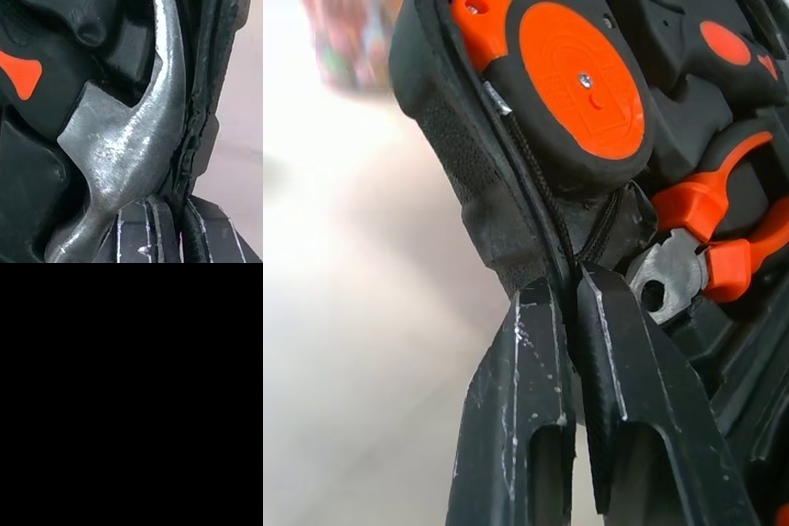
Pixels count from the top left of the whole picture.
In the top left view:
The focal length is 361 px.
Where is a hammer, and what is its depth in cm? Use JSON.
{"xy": [124, 141], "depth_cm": 9.4}
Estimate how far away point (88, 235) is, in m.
0.104
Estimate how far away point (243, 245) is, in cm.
7.3
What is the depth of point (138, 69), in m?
0.096
